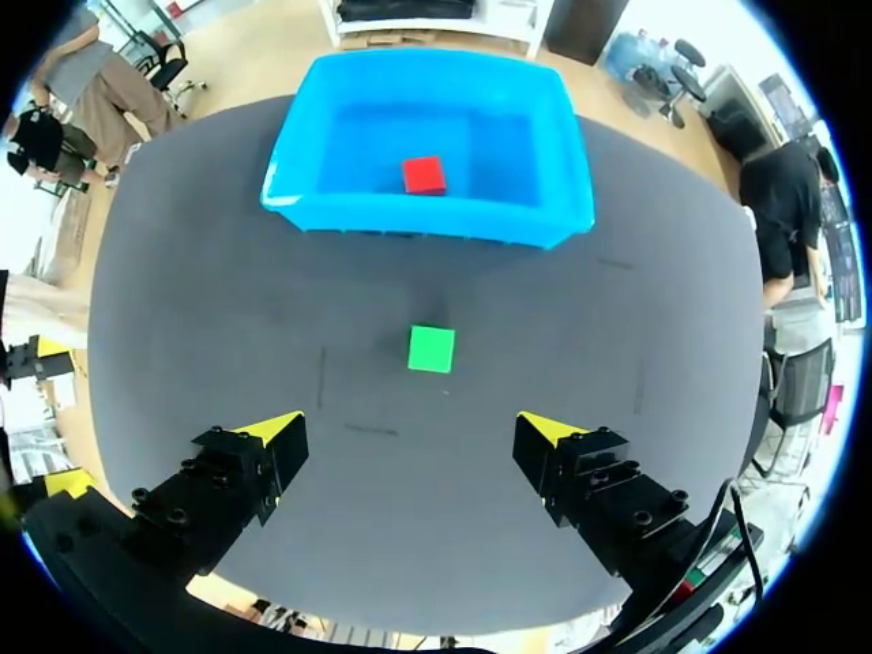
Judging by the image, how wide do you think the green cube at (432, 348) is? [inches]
1.3

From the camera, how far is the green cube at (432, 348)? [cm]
19.8

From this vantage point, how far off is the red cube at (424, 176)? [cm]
20.1

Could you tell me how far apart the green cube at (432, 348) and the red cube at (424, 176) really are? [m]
0.129

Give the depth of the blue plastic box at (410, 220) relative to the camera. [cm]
19.7

